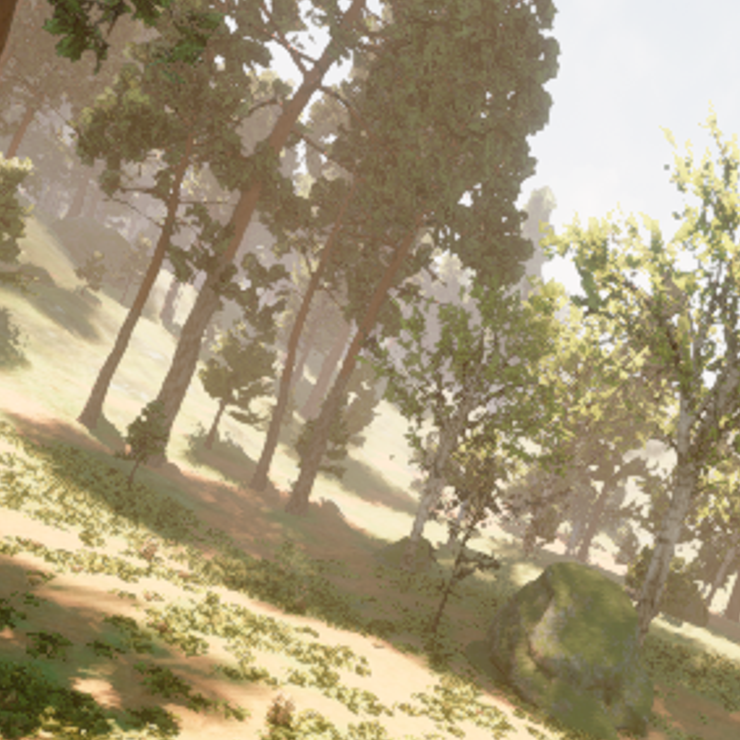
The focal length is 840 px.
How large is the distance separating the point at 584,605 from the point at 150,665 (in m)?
18.1

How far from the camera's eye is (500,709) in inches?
973

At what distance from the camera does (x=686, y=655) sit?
34.1 meters

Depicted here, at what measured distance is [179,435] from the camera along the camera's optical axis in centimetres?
5093

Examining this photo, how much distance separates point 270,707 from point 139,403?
37.5 m

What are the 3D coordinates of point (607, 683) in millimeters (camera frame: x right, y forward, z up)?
(8665, 28290, -11502)

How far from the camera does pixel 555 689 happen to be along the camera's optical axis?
2781 cm

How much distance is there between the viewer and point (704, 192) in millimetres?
37154

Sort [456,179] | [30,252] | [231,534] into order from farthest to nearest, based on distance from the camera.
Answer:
[30,252] → [456,179] → [231,534]

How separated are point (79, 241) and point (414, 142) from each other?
2017 inches

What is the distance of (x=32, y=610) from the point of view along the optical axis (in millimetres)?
20002

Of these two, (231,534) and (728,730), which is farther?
(231,534)

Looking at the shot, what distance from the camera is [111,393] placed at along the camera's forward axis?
173ft

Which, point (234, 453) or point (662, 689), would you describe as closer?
point (662, 689)

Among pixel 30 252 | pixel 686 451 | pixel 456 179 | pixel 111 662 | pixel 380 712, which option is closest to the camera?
pixel 111 662

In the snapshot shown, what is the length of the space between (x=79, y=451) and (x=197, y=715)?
22.5m

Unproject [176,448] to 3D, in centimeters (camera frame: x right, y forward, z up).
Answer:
(-1021, 4872, -476)

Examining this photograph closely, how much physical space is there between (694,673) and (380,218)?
2563 cm

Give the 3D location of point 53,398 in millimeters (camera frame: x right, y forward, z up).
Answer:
(-15178, 45717, -2015)

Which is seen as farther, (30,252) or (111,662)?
(30,252)

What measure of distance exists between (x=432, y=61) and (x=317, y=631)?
29063 mm

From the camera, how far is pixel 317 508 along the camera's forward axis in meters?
47.1

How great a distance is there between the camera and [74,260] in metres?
85.0
